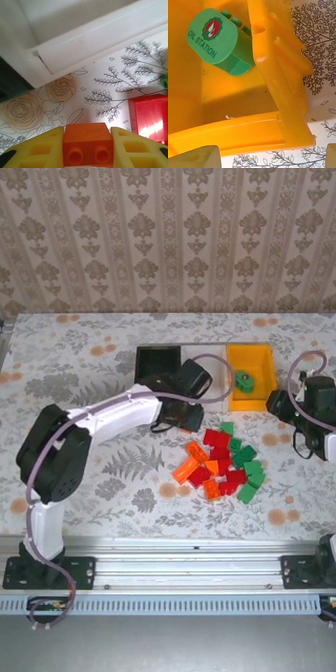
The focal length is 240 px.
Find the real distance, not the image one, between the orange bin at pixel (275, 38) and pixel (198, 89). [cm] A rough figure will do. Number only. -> 13
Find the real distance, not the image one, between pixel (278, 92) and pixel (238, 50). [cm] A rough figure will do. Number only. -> 7
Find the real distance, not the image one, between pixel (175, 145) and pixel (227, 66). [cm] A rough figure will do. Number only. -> 7
